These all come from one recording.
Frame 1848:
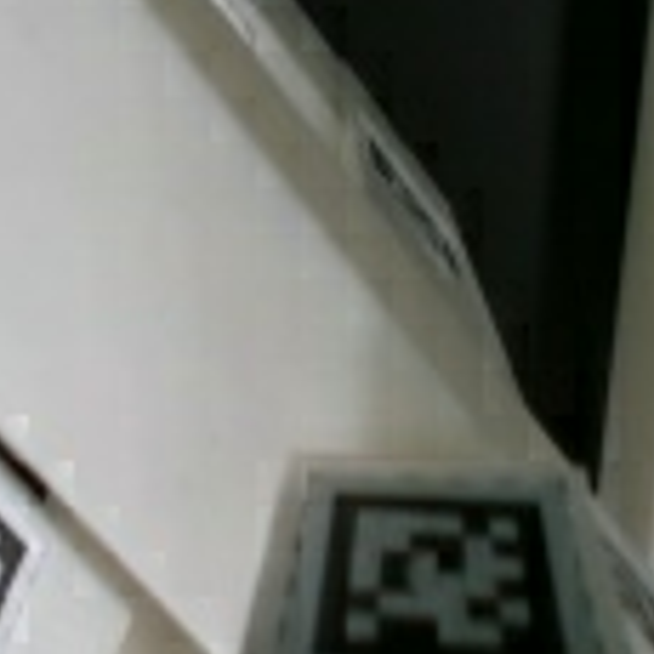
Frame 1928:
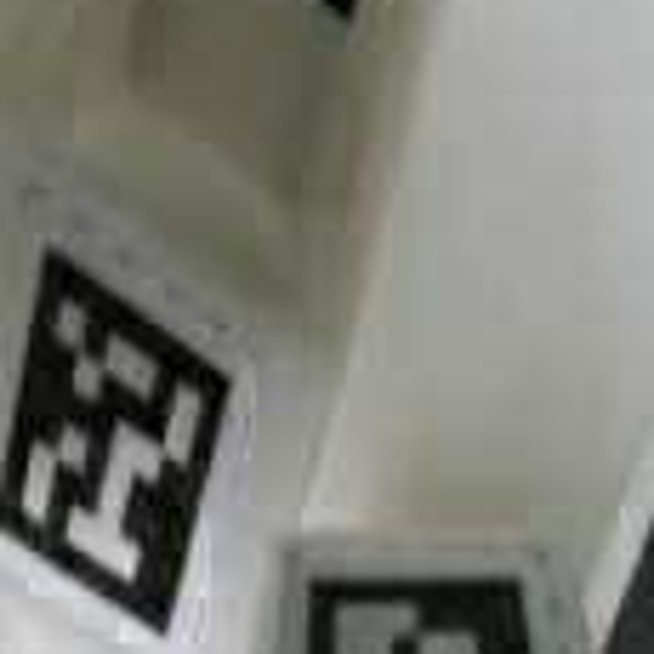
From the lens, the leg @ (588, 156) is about 8.7 centimeters away.
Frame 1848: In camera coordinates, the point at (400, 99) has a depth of 19.1 centimeters.
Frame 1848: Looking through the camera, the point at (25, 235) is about 9.2 centimeters away.
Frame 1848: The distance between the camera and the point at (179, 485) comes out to 9.7 centimeters.
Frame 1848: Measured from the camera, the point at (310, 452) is 9.7 centimeters away.
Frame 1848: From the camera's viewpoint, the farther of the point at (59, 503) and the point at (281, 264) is the point at (59, 503).
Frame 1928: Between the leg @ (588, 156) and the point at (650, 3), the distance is 1.0 centimeters.
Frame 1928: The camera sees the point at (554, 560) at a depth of 7.8 centimeters.
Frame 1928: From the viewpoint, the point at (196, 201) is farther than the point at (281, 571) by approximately 11.3 centimeters.
